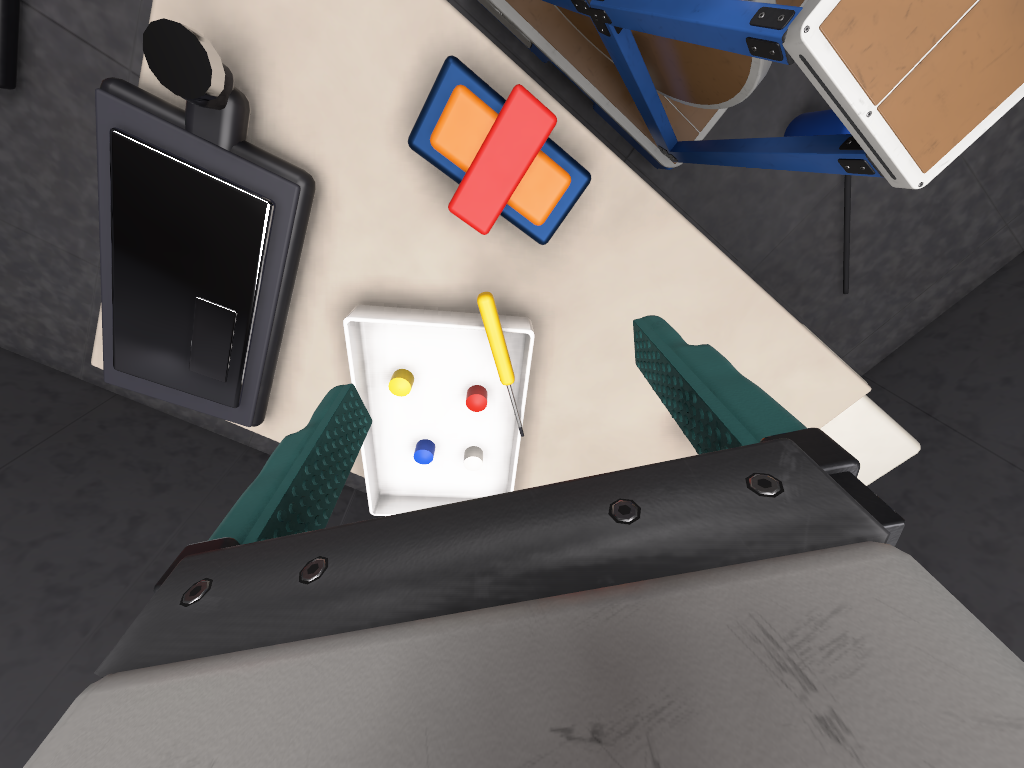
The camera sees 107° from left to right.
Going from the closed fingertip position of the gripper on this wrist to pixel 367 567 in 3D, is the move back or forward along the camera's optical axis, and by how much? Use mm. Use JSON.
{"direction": "back", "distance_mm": 93}

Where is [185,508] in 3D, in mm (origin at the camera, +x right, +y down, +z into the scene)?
(-1127, 430, 1314)

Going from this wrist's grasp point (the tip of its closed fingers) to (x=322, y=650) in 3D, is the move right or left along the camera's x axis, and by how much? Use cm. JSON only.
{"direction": "left", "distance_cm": 1.8}

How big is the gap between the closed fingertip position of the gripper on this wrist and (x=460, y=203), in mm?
304

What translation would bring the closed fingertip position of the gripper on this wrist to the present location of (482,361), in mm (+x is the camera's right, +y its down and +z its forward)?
(-36, -29, 405)

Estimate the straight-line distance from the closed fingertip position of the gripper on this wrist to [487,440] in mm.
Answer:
492

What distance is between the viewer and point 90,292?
126.3 centimetres

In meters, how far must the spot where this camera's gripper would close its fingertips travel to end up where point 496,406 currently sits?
0.449

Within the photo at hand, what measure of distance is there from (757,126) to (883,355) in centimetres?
108.8

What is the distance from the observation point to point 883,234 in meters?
1.281

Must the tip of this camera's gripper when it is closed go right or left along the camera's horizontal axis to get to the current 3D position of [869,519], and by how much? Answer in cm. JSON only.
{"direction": "right", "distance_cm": 5.2}

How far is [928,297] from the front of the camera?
1406 mm

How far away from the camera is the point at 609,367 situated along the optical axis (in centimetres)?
57.6

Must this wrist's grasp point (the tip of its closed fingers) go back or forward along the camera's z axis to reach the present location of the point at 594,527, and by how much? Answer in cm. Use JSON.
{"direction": "back", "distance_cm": 9.6}

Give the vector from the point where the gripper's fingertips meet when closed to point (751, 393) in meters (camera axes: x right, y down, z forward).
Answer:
(0.065, 0.007, -0.060)

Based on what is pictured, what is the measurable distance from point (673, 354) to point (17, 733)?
1525mm

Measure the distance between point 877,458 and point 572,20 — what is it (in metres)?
1.137

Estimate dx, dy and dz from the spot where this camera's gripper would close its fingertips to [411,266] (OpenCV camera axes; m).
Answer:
(-0.122, -0.146, 0.334)

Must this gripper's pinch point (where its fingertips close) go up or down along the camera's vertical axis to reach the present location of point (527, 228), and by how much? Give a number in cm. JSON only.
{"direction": "up", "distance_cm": 17.1}

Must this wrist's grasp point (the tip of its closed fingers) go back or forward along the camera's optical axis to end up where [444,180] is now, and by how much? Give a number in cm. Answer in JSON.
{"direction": "forward", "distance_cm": 28.6}
